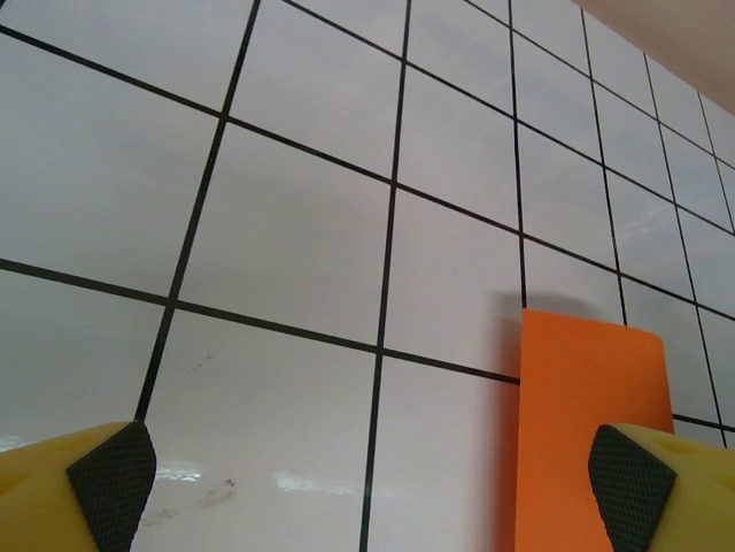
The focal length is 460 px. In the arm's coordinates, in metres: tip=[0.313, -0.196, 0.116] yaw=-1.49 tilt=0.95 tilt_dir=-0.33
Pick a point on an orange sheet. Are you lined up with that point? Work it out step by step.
Orange sheet: at (590, 373)
Spot straight below the gripper: (238, 451)
Error right in the picture ≈ 0.191 m
Error up in the picture ≈ 0.042 m
Picture right, in the arm's axes = (cos(yaw), sin(yaw)) = (cos(-1.49), sin(-1.49)) = (0.081, -0.997)
Picture up, in the arm's axes = (-sin(yaw), cos(yaw)) = (0.997, 0.081)
Move = error right × picture right + error up × picture up = 0.191 × (0.081, -0.997) + 0.042 × (0.997, 0.081) = (0.057, -0.187) m
Goal = tip + move = (0.313, -0.196) + (0.057, -0.187) = (0.370, -0.383) m
Distance to move = √(0.057² + (-0.187)²) = 0.195 m
Lined up (within 0.02 m)? 0.195 ≥ 0.02, so no
